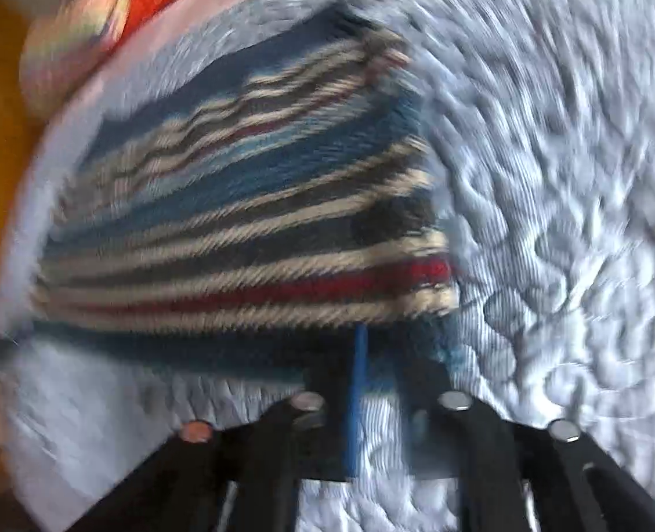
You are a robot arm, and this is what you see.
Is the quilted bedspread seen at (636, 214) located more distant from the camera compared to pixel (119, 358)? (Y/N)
N
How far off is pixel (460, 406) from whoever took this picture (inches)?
Estimated at 2.7 inches.
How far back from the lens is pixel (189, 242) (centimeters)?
Depth: 20.0 centimeters.
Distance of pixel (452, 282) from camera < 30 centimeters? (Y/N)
Y
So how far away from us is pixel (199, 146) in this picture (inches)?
Depth: 8.8 inches.
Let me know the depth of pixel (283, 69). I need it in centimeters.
I'd estimate 21.6 centimeters.
